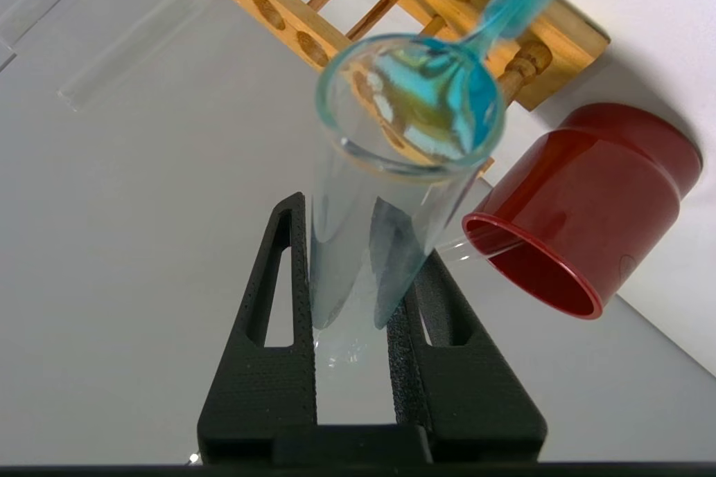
How wide does the hand have to open to take the dark red cup in centimetres? Answer: 7.3 cm
What is the true length of the dark red cup, not its size in pixels in centimetres? Answer: 11.1 cm
How far into the scene is the dark red cup, counting from the camera in centimetres? Answer: 20.5 cm
